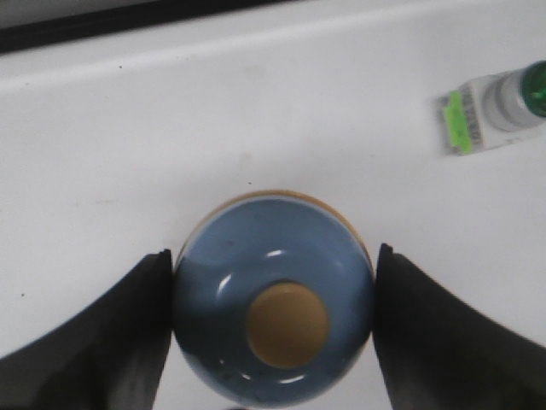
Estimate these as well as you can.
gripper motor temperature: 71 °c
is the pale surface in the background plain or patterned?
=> mostly plain, with a few specks
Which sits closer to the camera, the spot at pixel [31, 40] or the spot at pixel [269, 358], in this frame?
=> spot at pixel [269, 358]
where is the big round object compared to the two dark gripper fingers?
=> between them
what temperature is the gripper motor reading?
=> the gripper motor is reading 71 °c.
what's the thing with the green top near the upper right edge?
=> it looks like a small clear container, maybe a bottle, with a green top.
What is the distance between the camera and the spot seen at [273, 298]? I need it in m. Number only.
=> 0.096
